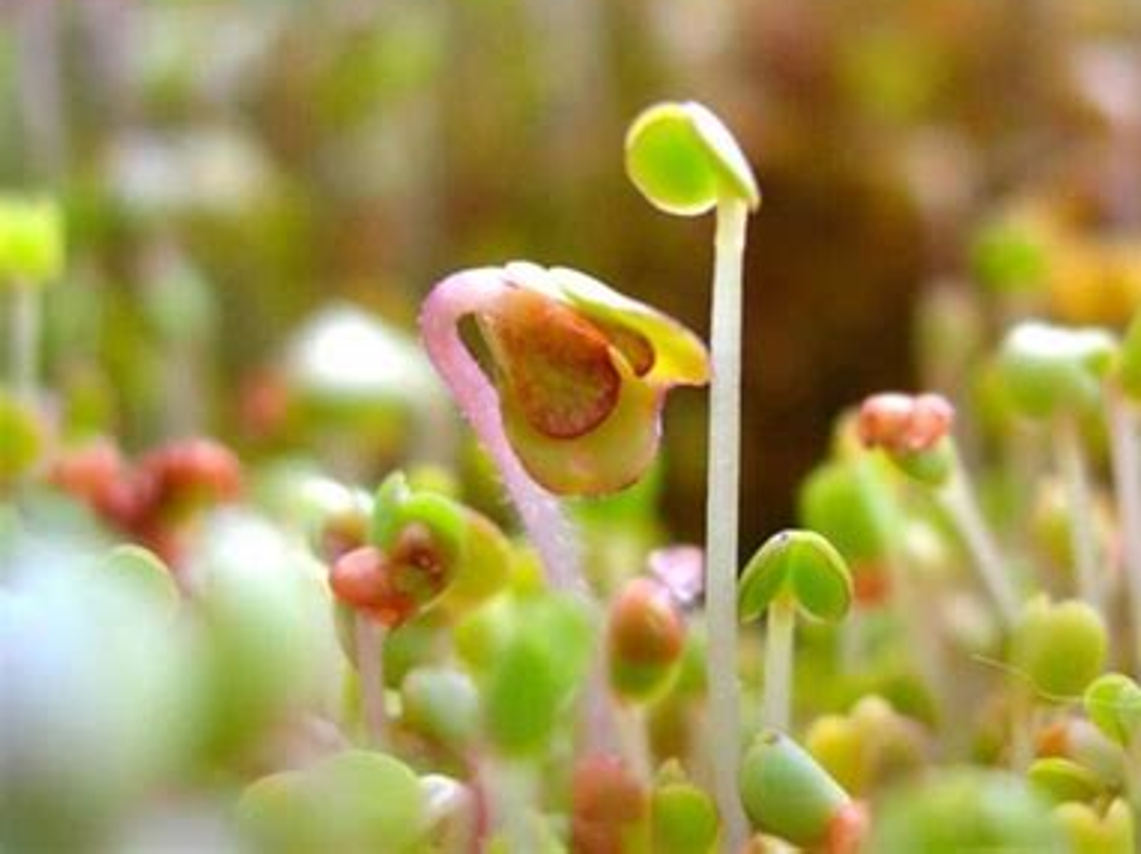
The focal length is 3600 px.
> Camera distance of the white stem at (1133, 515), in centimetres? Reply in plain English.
The white stem at (1133, 515) lies at roughly 15 cm from the camera.
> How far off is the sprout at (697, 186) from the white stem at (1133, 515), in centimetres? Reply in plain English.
The distance from the white stem at (1133, 515) to the sprout at (697, 186) is 3 cm.
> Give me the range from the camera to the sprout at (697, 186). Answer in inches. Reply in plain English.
The sprout at (697, 186) is at a depth of 5 in.
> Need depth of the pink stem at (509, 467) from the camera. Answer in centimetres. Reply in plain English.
The distance from the camera to the pink stem at (509, 467) is 13 cm.
